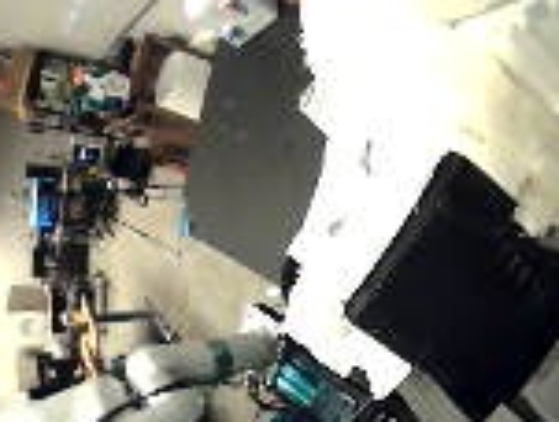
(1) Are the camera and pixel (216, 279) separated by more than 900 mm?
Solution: yes
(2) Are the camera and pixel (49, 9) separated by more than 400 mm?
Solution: yes
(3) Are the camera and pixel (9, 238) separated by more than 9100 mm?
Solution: no
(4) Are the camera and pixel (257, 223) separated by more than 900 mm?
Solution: no
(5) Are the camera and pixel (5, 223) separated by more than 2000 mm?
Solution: yes
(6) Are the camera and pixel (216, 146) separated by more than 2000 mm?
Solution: no
